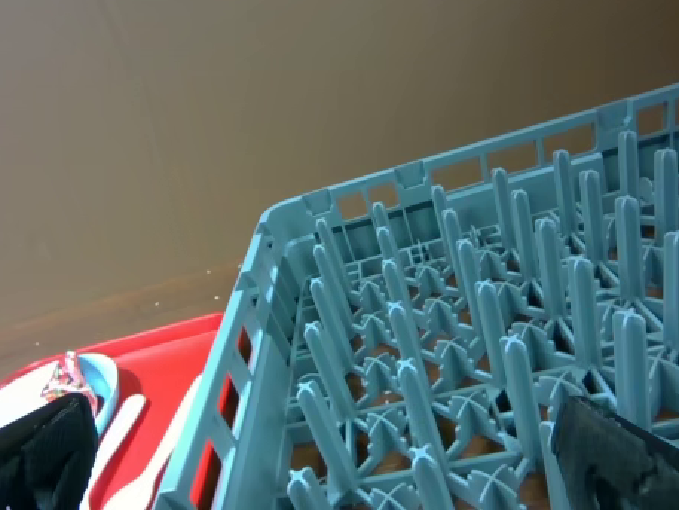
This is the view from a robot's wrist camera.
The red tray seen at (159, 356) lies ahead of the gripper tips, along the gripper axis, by 32.6 centimetres.
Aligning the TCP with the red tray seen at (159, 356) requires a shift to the left.
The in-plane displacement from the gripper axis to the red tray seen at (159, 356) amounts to 17.2 centimetres to the left and 24.0 centimetres down.
